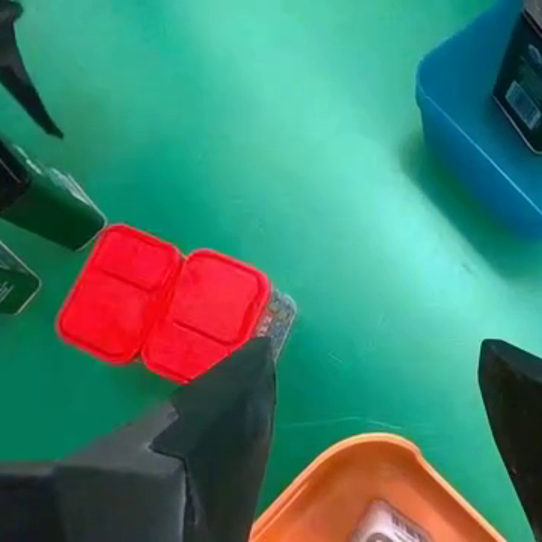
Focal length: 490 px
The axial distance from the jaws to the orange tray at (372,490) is 0.125 m.
